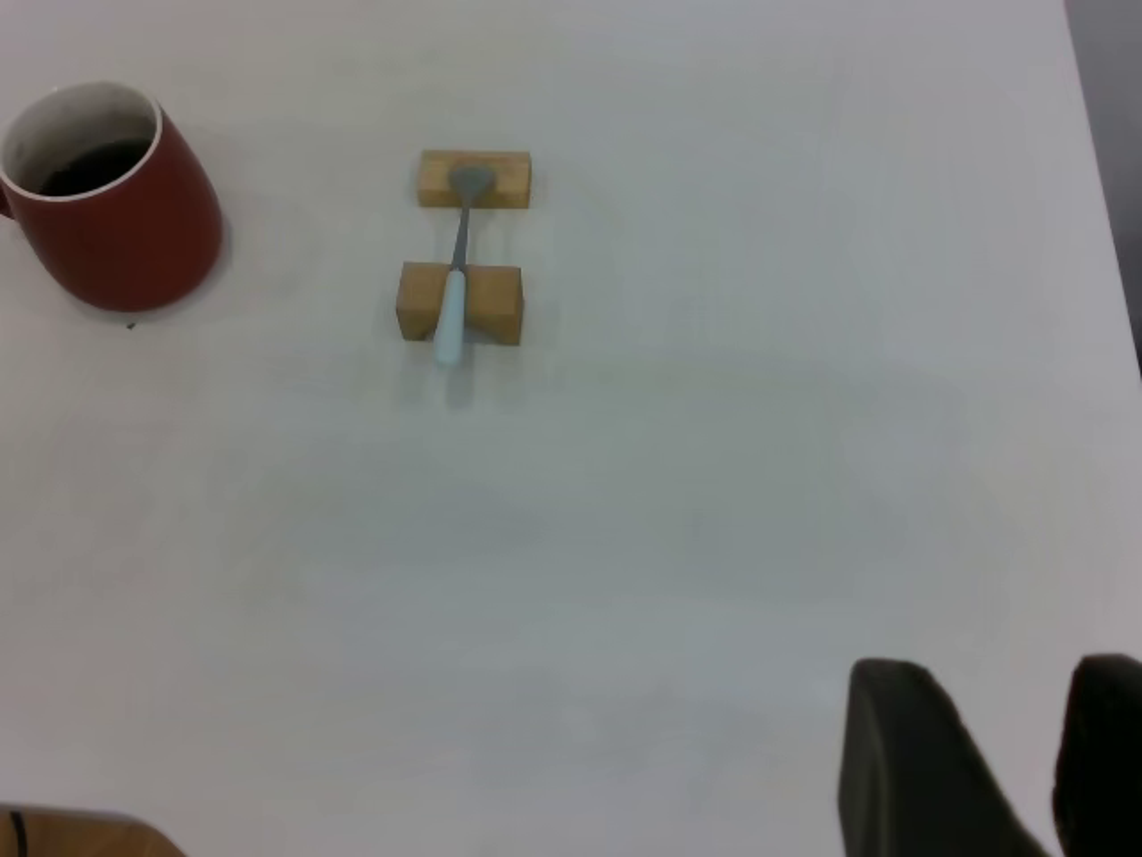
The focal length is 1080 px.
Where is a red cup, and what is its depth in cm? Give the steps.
Position in the image: (129, 245)
Endpoints: (37, 253), (184, 143)
Apparent size = √((184 − 37)² + (253 − 143)²) = 184 px
Real size ≈ 8.8 cm
Depth = focal length × real size / apparent size = 1080 × 8.8 / 184 = 51.7 cm
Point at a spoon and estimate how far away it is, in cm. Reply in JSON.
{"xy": [470, 183], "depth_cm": 59.5}
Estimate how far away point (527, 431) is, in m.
0.531
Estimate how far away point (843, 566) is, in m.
0.496
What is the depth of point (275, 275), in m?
0.577
